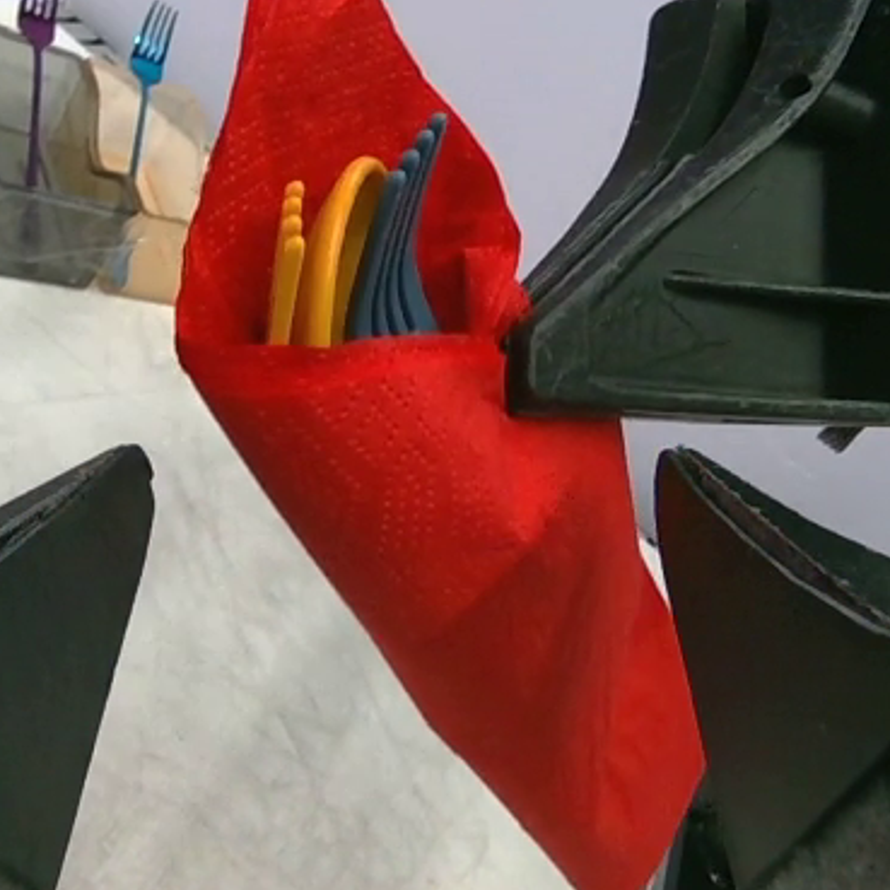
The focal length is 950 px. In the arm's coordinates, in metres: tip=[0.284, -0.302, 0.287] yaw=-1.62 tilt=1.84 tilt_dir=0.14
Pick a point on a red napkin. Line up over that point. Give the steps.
Red napkin: pixel (471, 527)
Where the gripper would land: (404, 464)
Gap right in the picture ≈ 0.007 m
Gap up in the picture ≈ -0.019 m
Picture right, in the arm's axes = (cos(yaw), sin(yaw)) = (cos(-1.62), sin(-1.62)) = (-0.049, -0.999)
Picture up, in the arm's axes = (-sin(yaw), cos(yaw)) = (0.999, -0.049)
Move = gap right * picture right + gap up * picture up = 0.007 * (-0.049, -0.999) + (-0.019) * (0.999, -0.049) = (-0.019, -0.006) m
Target = tip + move = (0.284, -0.302) + (-0.019, -0.006) = (0.265, -0.308) m
Distance to move = sqrt((-0.019)^2 + (-0.006)^2) = 0.01992 m
Lined up to begin with (within 0.02 m)? 0.01992 < 0.02, so yes
